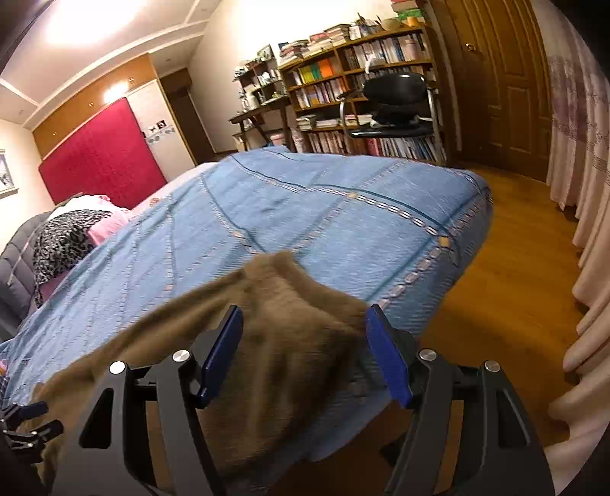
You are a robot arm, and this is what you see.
How far is it from the bookshelf at (362, 57) over to the black chair at (395, 103) in metres? Reply in plain English. Answer: They're about 0.691 meters apart.
Guess how far the black chair at (395, 103) is from the lens. I need it in metres. Reply in plain English. Answer: It's about 1.098 meters away.
Give me the depth of the pants at (274, 305). I need it in metres. Reply in plain English. Answer: The camera is 0.167 meters from the pants at (274, 305).
what is distance of the spot at pixel (251, 242) to the camera
I need it in metres. Reply in plain English. Answer: About 0.271 meters.
